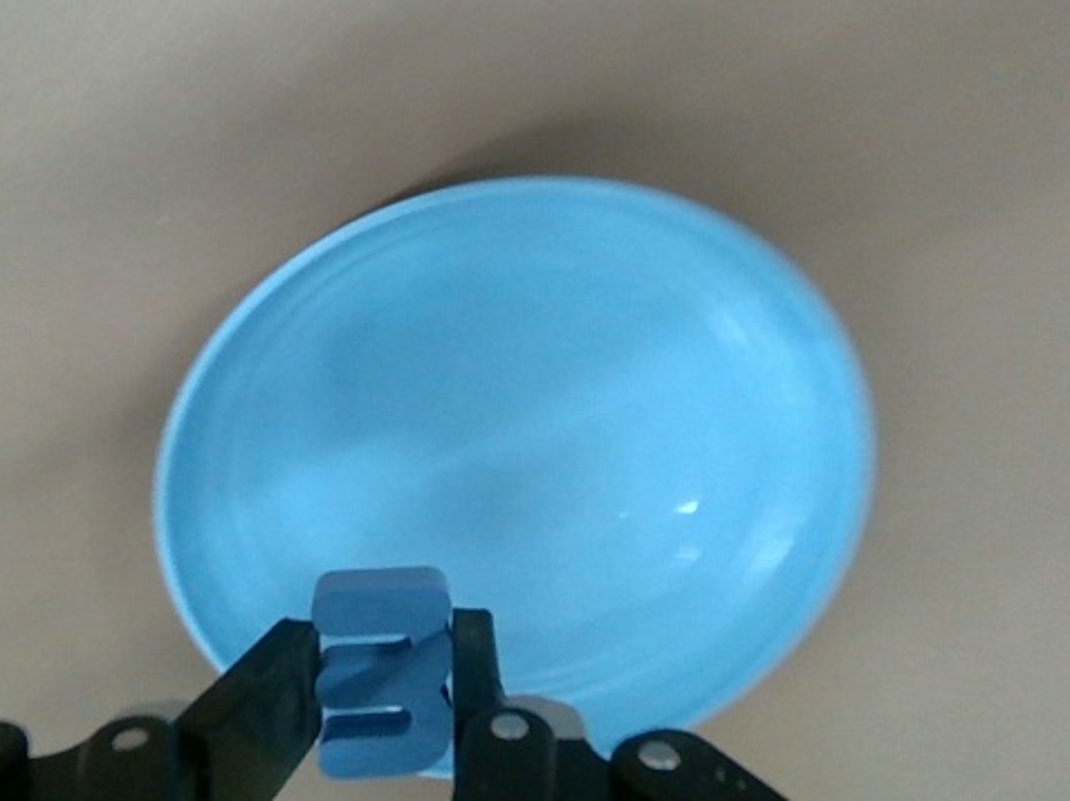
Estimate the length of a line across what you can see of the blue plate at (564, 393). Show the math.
Physical size ≈ 19.1 cm
Edges: (190, 376), (863, 520)
Apparent size = √((863 - 190)² + (520 - 376)²) = 688 px
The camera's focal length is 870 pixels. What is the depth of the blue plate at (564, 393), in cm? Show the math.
Distance from the camera = focal length × physical size / apparent size = 870 × 19.1 / 688 = 24.2 cm
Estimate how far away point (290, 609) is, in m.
0.265
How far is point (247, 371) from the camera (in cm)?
23.3
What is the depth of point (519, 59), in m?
0.219
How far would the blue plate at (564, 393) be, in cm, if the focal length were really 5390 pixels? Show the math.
Distance from the camera = focal length × physical size / apparent size = 5390 × 19.1 / 688 = 149.6 cm
